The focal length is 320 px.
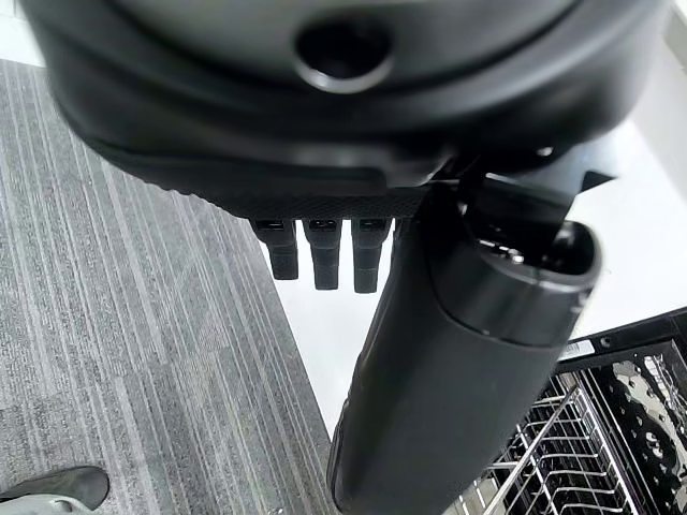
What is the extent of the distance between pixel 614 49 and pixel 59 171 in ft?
2.609

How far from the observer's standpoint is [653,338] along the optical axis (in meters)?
0.328

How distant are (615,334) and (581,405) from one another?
0.105 meters

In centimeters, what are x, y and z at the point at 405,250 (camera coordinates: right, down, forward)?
(0.9, -0.4, 6.5)

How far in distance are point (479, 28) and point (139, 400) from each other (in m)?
0.659

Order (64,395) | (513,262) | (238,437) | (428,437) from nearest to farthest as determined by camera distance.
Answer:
(513,262) < (428,437) < (64,395) < (238,437)

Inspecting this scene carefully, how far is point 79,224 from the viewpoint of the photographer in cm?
56.9

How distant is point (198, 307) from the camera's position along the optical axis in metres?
0.642

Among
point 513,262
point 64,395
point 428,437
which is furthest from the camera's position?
point 64,395

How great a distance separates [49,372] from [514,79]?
2.201 feet

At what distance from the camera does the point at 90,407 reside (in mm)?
492

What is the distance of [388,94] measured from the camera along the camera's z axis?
0.047 m

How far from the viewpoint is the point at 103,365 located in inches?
20.49

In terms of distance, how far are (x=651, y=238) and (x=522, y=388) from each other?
35.4 cm

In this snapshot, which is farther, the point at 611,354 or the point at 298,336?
the point at 298,336

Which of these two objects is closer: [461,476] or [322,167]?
[322,167]

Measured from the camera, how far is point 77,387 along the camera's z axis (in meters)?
0.492

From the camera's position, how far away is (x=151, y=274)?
0.612 meters

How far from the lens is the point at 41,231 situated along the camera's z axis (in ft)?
1.767

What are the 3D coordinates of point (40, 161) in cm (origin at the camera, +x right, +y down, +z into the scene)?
(-55.8, -19.1, 56.6)

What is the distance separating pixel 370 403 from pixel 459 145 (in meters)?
0.060

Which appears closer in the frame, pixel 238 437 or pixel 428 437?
pixel 428 437

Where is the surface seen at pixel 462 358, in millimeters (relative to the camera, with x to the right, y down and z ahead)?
(20, 17, 62)
